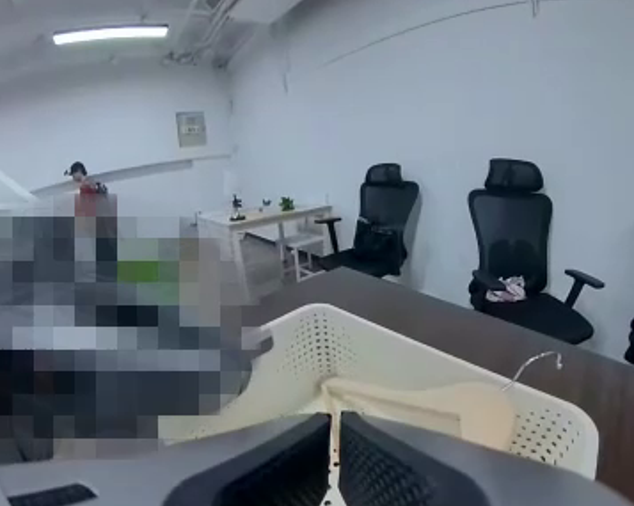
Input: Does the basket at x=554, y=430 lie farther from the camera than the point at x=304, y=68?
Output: No.
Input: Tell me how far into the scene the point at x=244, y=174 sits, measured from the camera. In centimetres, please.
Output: 439.5 cm.
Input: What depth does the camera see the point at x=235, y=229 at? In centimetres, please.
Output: 203.3 cm.
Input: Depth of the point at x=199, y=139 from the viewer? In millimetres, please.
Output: 4258 mm.
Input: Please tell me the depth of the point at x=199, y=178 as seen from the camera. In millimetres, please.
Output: 4437 mm.
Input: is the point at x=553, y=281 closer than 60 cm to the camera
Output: No.
